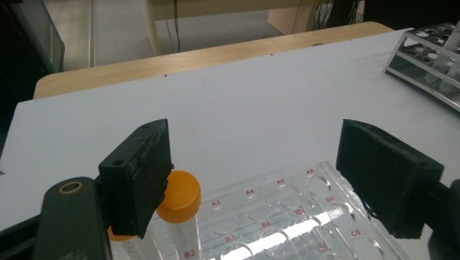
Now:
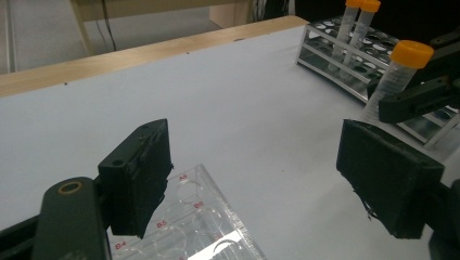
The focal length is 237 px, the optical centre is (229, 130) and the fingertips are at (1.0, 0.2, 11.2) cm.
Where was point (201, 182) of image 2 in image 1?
[328, 178]
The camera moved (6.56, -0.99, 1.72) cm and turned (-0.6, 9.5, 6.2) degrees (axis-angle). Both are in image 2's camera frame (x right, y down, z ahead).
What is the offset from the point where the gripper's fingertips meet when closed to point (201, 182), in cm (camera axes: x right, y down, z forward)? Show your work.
Match in image 1: (328, 178)
Lens distortion: small
Without the rotation = (328, 178) rotated by (0.6, -9.5, -6.2) degrees = (289, 165)
Disparity in x = 289 - 201 = 88 px
Pixels from centre = 289 - 229 = 60 px
Depth = (focal length · move right - pixels from centre · move ahead) / disparity = (237 · 6.56 - 60 · 1.72) / 88 = (1554.72 - 103.2) / 88 = 1451.52 / 88 = 16.5 cm
Right of the camera = (x - centre x) · depth / focal length = (201 - 229) · 16.5 / 237 = -1.9 cm
Down from the camera = (y - centre y) · depth / focal length = (182 - 130) · 16.5 / 237 = 3.6 cm
Offset = (right, down, depth) - fingertips = (-1.9, 3.6, 16.5) - (1.0, 0.2, 11.2) = (-2.9, 3.4, 5.3) cm
Between the fingers? no
